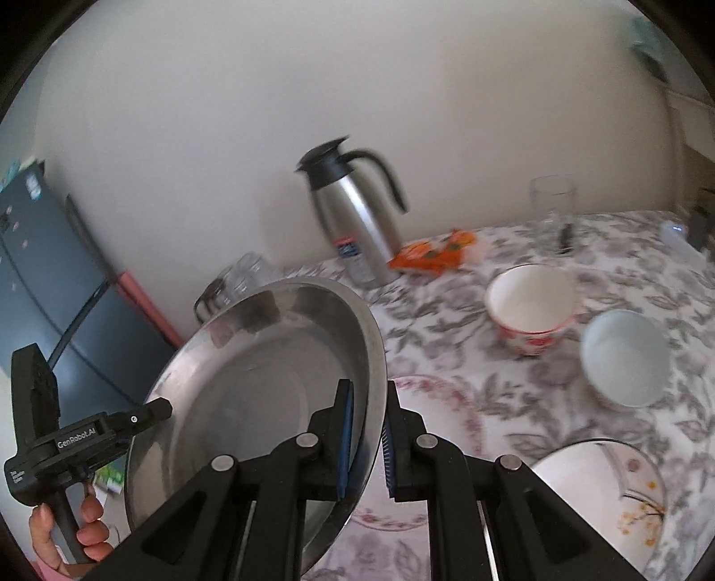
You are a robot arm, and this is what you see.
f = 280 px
(1) how much deeper in the frame is the orange packet at pixel (436, 254) than the red-flowered bowl at pixel (532, 308)
In cm, please.
Solution: Roughly 12.5 cm.
(2) Estimate how far from the lens the pink-rimmed plate at pixel (442, 402) is. In cm, please.
Solution: About 28.7 cm from the camera.
(3) Figure out whether the spot at (578, 245) or the spot at (377, 178) is nearer the camera.
Solution: Looks like the spot at (578, 245).
(4) Okay, the spot at (368, 271) versus the spot at (374, 378): which one's closer to the camera?
Solution: The spot at (374, 378) is nearer the lens.
(5) Is the separation between the spot at (482, 247) and the camera under 20 cm? Return a boolean.
Solution: false
(6) Depth of the spot at (240, 321) from the viewer? In cm, please.
Solution: Somewhere near 21.6 cm.
